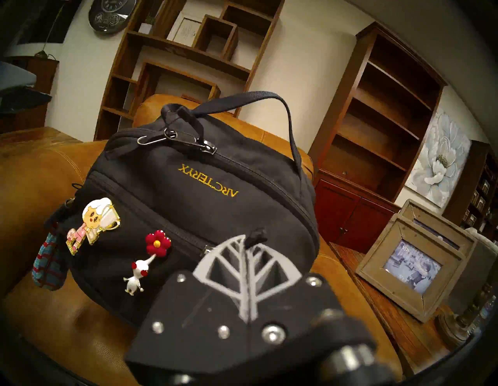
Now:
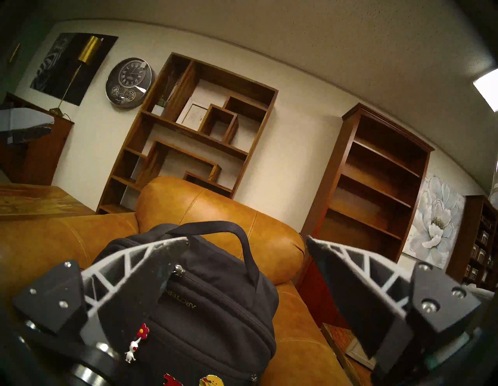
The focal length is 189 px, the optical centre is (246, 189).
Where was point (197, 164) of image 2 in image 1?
[194, 87]
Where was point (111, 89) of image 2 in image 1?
[94, 17]
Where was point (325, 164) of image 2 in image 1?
[336, 86]
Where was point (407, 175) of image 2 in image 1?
[418, 106]
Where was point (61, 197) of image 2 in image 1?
[54, 136]
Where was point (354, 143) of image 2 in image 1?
[368, 65]
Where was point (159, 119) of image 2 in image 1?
[147, 37]
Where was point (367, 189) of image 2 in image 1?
[378, 116]
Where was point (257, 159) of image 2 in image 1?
[261, 78]
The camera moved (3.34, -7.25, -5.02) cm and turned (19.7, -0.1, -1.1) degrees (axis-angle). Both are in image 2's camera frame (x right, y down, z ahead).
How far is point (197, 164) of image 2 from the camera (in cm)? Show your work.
Match in image 1: (194, 87)
Lens distortion: small
Corrected for the turn = (194, 87) rotated by (-19.7, 0.1, 1.1) degrees = (201, 159)
Parallax in y = 159 - 164 = -5 px, too small to triangulate
Depth ~ 191.9 cm
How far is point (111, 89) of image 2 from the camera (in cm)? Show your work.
Match in image 1: (94, 17)
Lens distortion: too large to triangulate
Depth ~ 186.8 cm
